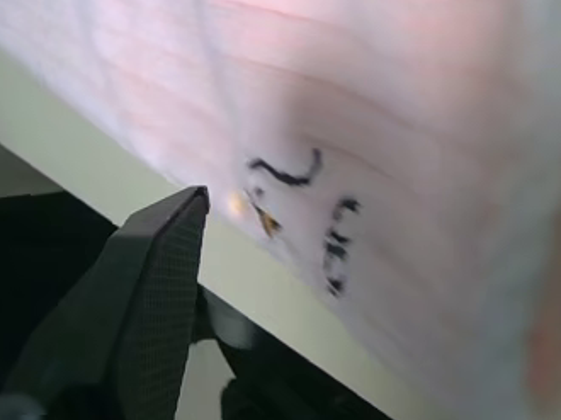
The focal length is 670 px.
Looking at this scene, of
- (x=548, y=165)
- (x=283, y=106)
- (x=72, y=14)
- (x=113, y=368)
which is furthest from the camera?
(x=72, y=14)

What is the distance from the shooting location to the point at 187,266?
0.122 m

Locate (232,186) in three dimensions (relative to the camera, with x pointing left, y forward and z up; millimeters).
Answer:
(13, 192, 7)

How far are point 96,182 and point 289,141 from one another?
0.628 feet

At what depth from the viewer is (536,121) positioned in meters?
0.113

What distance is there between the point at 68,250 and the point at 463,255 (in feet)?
2.283

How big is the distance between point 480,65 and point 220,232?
15.4 centimetres

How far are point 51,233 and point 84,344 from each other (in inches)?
28.45

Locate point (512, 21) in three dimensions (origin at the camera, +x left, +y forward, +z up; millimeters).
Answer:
(-39, 107, 31)

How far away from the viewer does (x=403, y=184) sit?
13.6 cm

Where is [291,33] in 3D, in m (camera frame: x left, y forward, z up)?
(-0.003, 0.149, 0.040)

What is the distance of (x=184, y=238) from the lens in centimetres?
11.9

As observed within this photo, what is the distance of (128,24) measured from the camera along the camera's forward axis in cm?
20.7

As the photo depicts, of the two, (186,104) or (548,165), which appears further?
(186,104)

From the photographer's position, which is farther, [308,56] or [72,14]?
[72,14]

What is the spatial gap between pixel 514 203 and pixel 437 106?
23 mm

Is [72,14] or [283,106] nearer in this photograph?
[283,106]

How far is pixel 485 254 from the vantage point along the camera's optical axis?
0.129m

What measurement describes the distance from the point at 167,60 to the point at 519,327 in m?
0.122

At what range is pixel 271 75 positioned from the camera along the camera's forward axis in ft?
0.523

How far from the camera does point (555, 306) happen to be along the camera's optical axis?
0.445 ft

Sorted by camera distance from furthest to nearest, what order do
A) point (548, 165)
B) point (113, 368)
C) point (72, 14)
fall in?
point (72, 14)
point (548, 165)
point (113, 368)

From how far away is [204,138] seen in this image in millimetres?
195
